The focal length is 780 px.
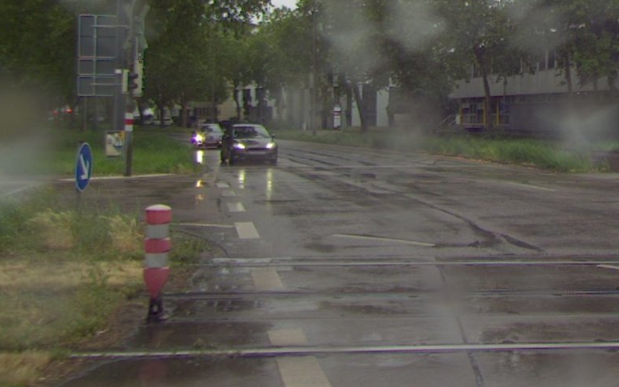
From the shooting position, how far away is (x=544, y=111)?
63.6 metres

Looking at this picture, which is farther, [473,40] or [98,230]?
[473,40]

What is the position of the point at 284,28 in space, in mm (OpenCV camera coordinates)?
(-2209, -15034, 75048)

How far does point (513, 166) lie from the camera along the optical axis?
27522 millimetres

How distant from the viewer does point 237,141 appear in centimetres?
3046

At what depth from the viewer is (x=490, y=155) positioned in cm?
2943

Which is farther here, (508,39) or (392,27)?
(392,27)

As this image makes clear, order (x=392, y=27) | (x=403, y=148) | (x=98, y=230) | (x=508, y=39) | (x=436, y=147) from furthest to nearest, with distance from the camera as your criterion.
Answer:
1. (x=392, y=27)
2. (x=508, y=39)
3. (x=403, y=148)
4. (x=436, y=147)
5. (x=98, y=230)

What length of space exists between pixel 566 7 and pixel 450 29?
1204cm

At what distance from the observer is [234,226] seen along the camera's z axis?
10.8 metres

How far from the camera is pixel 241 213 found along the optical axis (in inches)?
471

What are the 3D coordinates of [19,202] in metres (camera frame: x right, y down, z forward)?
(-3.30, 0.05, 10.16)

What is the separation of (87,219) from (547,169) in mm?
17992

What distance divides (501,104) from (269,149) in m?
44.5

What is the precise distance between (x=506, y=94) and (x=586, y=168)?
50.3m

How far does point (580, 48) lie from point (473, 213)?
99.7 ft

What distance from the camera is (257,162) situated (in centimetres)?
3035

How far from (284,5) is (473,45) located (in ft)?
93.3

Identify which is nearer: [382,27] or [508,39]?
[508,39]

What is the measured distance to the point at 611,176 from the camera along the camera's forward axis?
19167 millimetres

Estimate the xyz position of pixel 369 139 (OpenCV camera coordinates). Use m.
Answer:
(3.62, -3.06, 46.64)

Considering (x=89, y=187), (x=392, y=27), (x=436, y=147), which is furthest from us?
(x=392, y=27)

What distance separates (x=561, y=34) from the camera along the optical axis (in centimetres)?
4096
